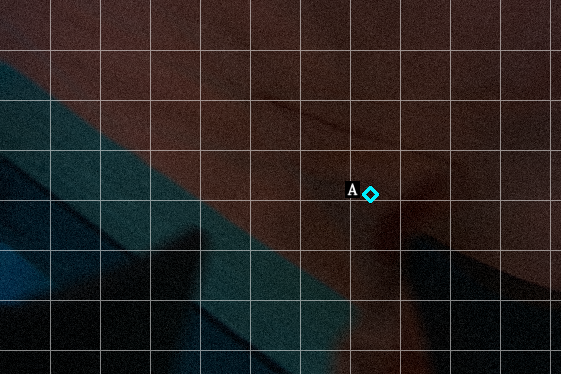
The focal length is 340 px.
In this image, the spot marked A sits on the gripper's right.
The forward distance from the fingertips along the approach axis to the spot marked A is 14 mm.
